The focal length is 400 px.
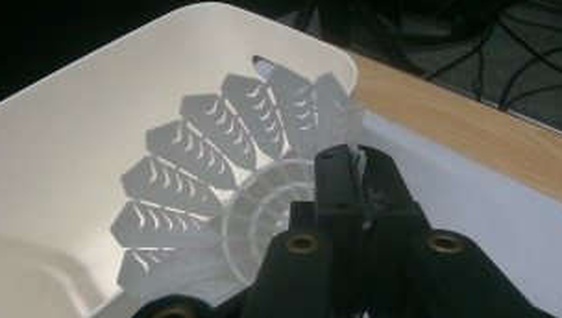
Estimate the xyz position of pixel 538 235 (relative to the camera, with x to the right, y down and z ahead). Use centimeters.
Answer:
(20.1, 6.0, 29.8)

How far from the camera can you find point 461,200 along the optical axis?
1.087 feet

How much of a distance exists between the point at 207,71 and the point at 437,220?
236 mm

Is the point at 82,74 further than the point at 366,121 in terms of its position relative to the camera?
No

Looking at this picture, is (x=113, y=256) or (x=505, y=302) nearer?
(x=505, y=302)

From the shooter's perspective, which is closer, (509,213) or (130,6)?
(509,213)

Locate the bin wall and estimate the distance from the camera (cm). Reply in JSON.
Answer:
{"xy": [39, 150], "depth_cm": 30.3}

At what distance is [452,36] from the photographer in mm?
1512

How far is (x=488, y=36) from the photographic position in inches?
59.52

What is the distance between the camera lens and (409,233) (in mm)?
76

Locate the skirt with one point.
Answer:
(224, 187)

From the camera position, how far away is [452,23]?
1541 mm

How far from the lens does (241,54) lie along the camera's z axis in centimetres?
33.9

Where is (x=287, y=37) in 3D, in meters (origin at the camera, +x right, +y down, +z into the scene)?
(0.005, -0.085, 0.284)

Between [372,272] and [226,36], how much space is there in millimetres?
290

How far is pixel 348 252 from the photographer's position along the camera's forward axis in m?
0.078

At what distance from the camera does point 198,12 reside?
0.323 metres

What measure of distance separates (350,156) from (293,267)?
1.92 inches

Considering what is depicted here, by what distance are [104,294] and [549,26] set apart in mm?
1759
